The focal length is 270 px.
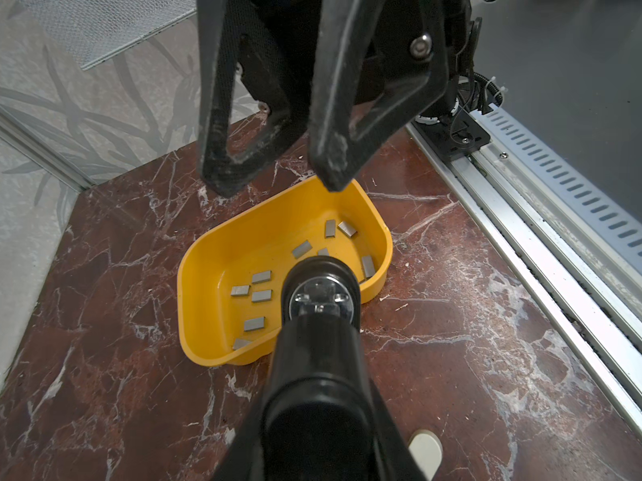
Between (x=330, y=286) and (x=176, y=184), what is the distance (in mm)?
537

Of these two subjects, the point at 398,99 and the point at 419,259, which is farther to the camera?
the point at 419,259

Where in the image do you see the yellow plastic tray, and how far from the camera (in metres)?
(204, 317), 0.331 metres

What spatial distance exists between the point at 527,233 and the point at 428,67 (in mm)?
288

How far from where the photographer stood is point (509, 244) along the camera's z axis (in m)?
0.31

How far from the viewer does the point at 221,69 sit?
0.320ft

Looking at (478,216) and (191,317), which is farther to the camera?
(478,216)

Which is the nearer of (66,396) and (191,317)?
(191,317)

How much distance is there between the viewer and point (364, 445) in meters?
0.06

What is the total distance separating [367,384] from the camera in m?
0.07

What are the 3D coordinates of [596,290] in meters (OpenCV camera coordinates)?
(0.267, 0.045, 0.261)

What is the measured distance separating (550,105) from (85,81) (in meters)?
0.84

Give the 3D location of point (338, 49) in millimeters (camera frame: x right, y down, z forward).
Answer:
(5, -46, 69)

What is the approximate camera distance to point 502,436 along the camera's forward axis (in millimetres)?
227

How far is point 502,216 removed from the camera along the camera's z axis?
1.063 ft

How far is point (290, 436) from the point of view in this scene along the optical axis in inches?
2.43

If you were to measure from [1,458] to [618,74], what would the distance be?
3.132 feet

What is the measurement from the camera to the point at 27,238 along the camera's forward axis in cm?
54.4
